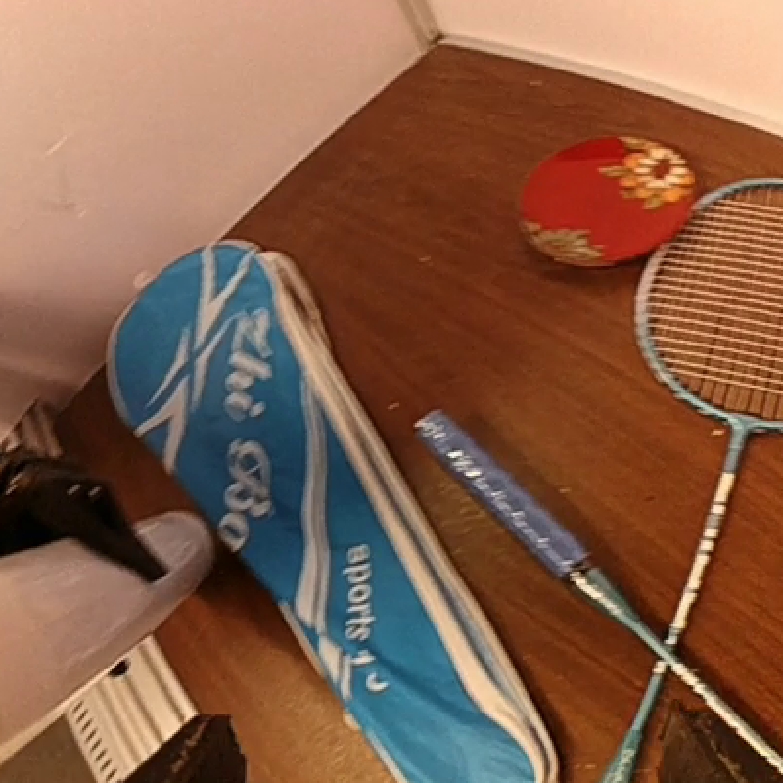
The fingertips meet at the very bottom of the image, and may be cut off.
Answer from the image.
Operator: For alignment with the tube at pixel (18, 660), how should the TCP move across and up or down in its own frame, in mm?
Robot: left by 131 and down by 53
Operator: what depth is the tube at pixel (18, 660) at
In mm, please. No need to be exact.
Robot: 165
